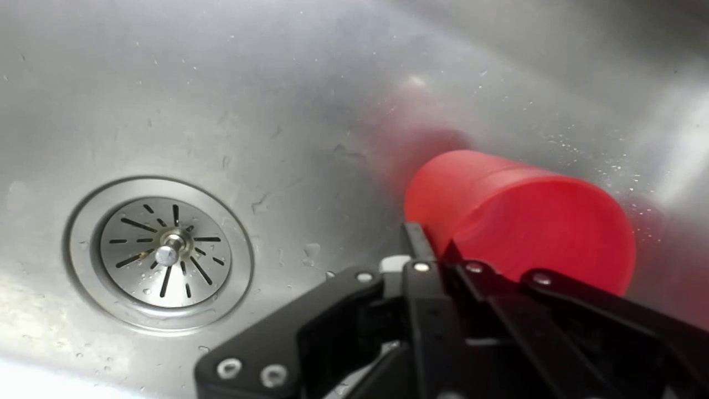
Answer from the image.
the drain located at (161, 254) width across - 0.120 meters
the drain located at (161, 254) or the red cup in front - The red cup
true distance the drain located at (161, 254) to the red cup located at (525, 218) - 0.228 meters
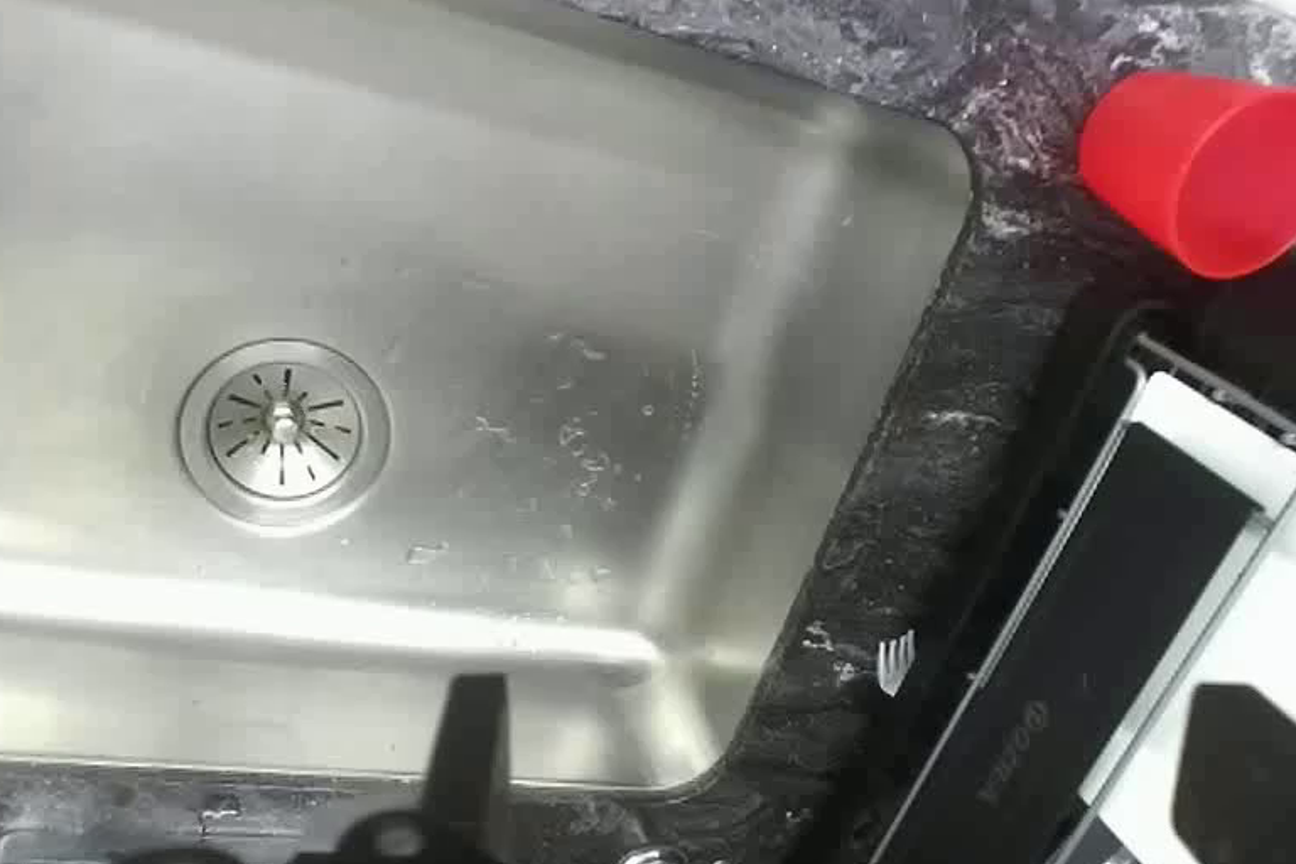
the drain located at (282, 427) or the red cup in front - The red cup
true distance the drain located at (282, 427) to the red cup located at (1212, 154) - 0.487 meters
